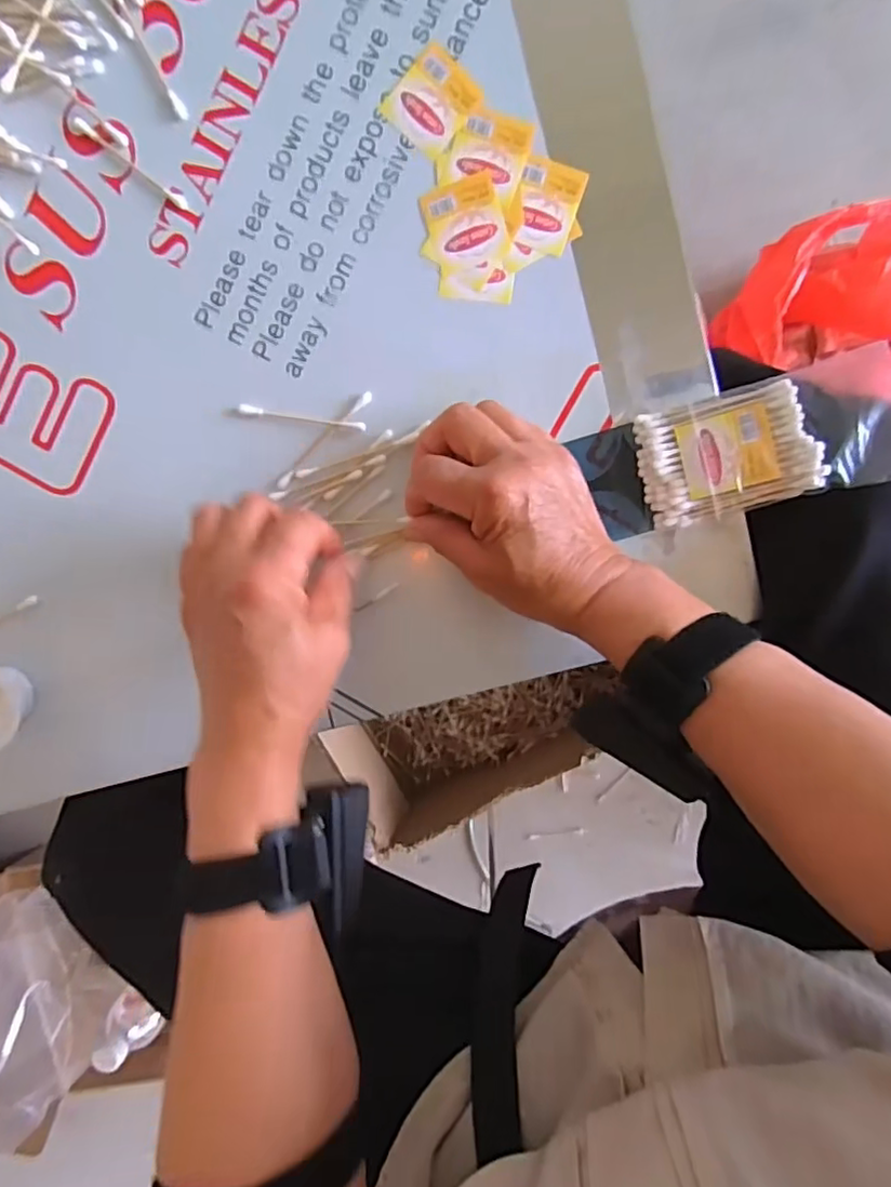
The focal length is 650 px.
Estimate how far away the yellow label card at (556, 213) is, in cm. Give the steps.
Edges: (557, 162), (537, 258)
True span ≈ 5.2 cm
Span in the image = sqrt((557 - 537)^2 + (258 - 162)^2) = 98 px
Depth = focal length * true span / span in the image = 650 * 5.2 / 98 = 34.5 cm
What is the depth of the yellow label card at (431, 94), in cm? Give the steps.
Edges: (463, 67), (403, 138)
True span ≈ 4.9 cm
Span in the image = sqrt((463 - 403)^2 + (138 - 67)^2) = 93 px
Depth = focal length * true span / span in the image = 650 * 4.9 / 93 = 34.2 cm
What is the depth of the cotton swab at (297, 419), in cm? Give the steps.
Edges: (229, 410), (366, 425)
True span ≈ 7.7 cm
Span in the image = sqrt((366 - 229)^2 + (425 - 410)^2) = 138 px
Depth = focal length * true span / span in the image = 650 * 7.7 / 138 = 36.3 cm
